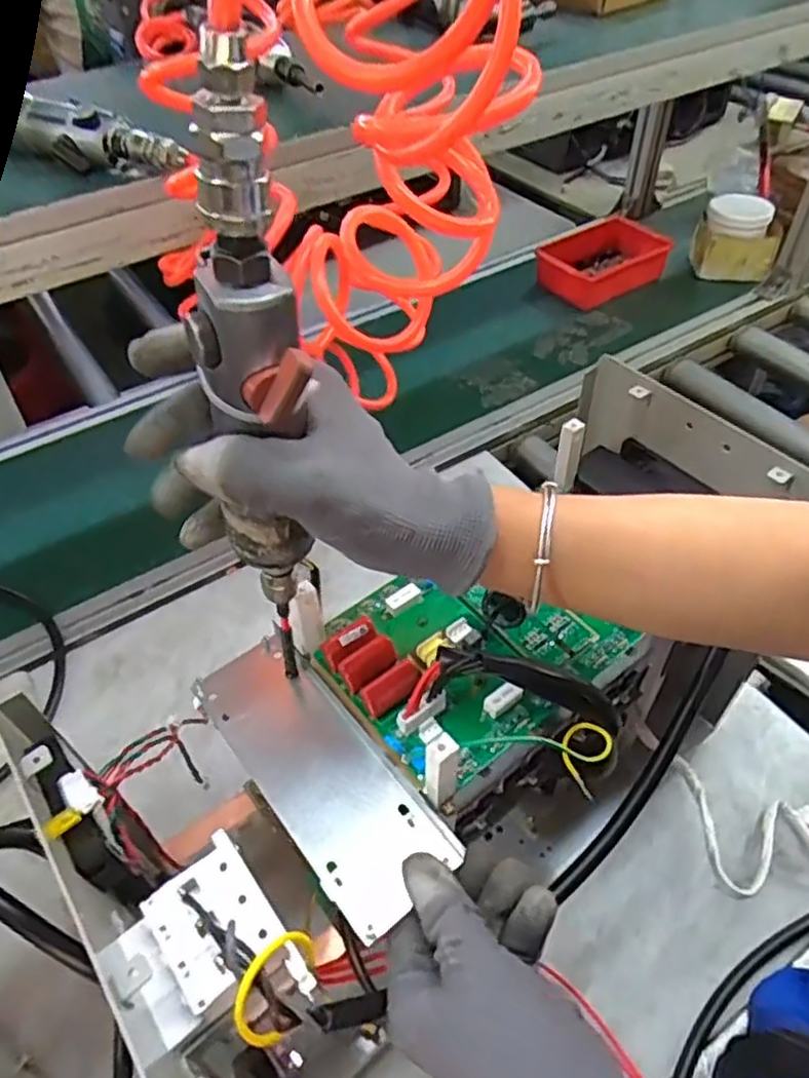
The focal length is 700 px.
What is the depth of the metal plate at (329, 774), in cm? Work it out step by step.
Edge pixels: (224, 665), (410, 909)
Real size parallel to the image plane ~ 17.1 cm
Size in pixels = sqrt((410 - 224)**2 + (909 - 665)**2) = 307 px
Depth = focal length * real size / size in pixels = 700 * 17.1 / 307 = 39.0 cm
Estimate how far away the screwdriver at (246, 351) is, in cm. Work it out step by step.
Edge pixels: (201, 26), (295, 675)
Real size parallel to the image plane ~ 27.1 cm
Size in pixels = sqrt((295 - 201)**2 + (675 - 26)**2) = 656 px
Depth = focal length * real size / size in pixels = 700 * 27.1 / 656 = 28.9 cm
